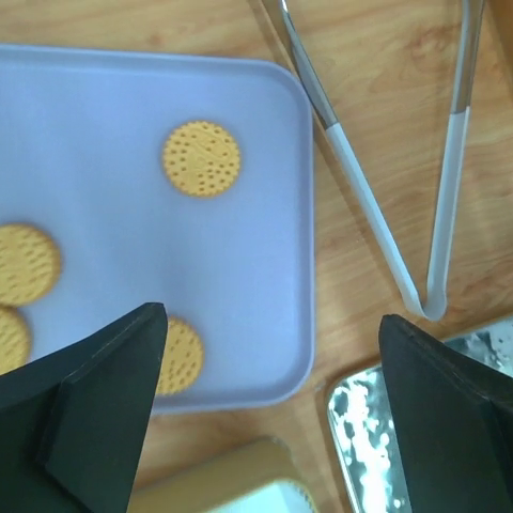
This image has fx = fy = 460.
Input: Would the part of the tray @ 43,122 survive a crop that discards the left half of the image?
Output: No
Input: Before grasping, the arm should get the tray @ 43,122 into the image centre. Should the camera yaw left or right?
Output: Left
